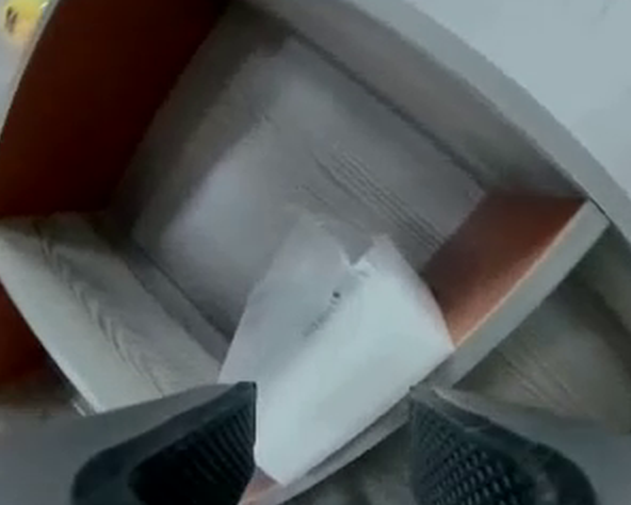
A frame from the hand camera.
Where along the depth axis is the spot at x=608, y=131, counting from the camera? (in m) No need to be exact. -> Approx. 0.18 meters
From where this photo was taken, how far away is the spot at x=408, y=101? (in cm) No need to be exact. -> Approx. 17 centimeters
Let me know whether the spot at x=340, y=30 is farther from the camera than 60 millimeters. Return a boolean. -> True
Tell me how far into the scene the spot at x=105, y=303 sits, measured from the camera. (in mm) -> Approx. 221 millimeters
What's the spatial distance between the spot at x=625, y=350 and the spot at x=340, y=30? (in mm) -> Approx. 325 millimeters
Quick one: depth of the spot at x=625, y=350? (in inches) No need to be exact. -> Approx. 8 inches
